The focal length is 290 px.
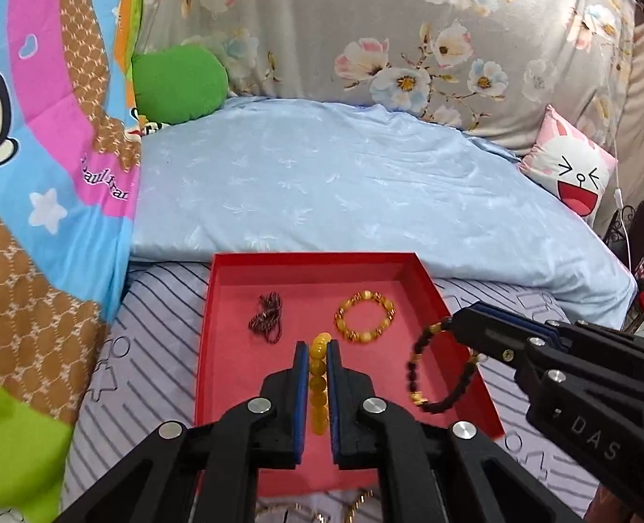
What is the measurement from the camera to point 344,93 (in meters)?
0.923

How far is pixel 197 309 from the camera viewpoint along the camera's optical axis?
0.989 ft

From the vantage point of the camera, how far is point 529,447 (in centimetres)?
20.5

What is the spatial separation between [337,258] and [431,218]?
21.1 centimetres

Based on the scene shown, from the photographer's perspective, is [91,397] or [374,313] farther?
[374,313]

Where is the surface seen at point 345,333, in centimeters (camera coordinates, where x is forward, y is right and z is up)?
(30.1, 2.5, -7.6)

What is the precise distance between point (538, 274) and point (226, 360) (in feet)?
1.614

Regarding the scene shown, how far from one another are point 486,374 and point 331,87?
0.983 metres

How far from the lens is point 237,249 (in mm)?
333

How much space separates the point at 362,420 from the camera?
0.233 feet

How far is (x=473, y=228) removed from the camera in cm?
46.0

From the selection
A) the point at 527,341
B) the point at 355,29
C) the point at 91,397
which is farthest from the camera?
the point at 355,29

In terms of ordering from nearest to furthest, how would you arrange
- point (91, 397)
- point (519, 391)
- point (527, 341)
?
point (527, 341) < point (91, 397) < point (519, 391)

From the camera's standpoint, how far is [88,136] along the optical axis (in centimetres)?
33.0

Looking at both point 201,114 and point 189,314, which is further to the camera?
point 201,114

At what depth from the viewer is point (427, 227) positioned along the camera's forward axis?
0.430 metres

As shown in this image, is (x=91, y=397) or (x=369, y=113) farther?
(x=369, y=113)

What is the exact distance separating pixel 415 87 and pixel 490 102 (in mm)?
314

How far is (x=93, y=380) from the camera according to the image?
21.0cm

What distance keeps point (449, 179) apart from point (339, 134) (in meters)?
0.312

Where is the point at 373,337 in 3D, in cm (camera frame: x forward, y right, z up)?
(30.3, 5.6, -8.2)

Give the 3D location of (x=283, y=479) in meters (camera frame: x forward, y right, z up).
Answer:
(0.183, -0.030, -0.172)

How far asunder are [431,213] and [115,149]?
22.19 inches
